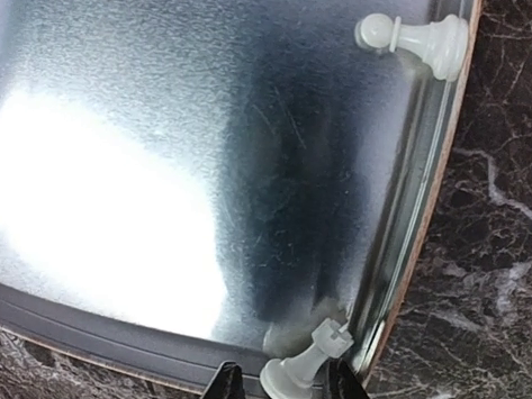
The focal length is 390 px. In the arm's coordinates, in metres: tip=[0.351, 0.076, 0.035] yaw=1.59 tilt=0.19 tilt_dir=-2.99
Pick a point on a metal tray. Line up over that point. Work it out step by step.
Metal tray: pixel (181, 173)
Going straight down, the gripper lands at: (285, 331)
Gap right in the picture ~ -0.028 m
Gap up in the picture ~ 0.051 m
Picture right, in the arm's axes = (cos(yaw), sin(yaw)) = (cos(1.59), sin(1.59)) = (-0.019, 1.000)
Picture up, in the arm's axes = (-sin(yaw), cos(yaw)) = (-1.000, -0.019)
Move = gap right * picture right + gap up * picture up = -0.028 * (-0.019, 1.000) + 0.051 * (-1.000, -0.019) = (-0.050, -0.029) m
New position = tip + move = (0.351, 0.076) + (-0.050, -0.029) = (0.301, 0.047) m
Length of the move = sqrt((-0.050)**2 + (-0.029)**2) = 0.058 m
Already lined up (within 0.02 m)? 0.058 >= 0.02, so no
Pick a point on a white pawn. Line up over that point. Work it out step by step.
White pawn: pixel (439, 44)
Going straight down, the gripper lands at: (285, 331)
Gap right in the picture ~ 0.035 m
Gap up in the picture ~ 0.083 m
Picture right, in the arm's axes = (cos(yaw), sin(yaw)) = (cos(1.59), sin(1.59)) = (-0.019, 1.000)
Picture up, in the arm's axes = (-sin(yaw), cos(yaw)) = (-1.000, -0.019)
Move = gap right * picture right + gap up * picture up = 0.035 * (-0.019, 1.000) + 0.083 * (-1.000, -0.019) = (-0.084, 0.033) m
New position = tip + move = (0.351, 0.076) + (-0.084, 0.033) = (0.267, 0.109) m
Length of the move = sqrt((-0.084)**2 + 0.033**2) = 0.090 m
Already lined up (within 0.02 m)? 0.090 >= 0.02, so no
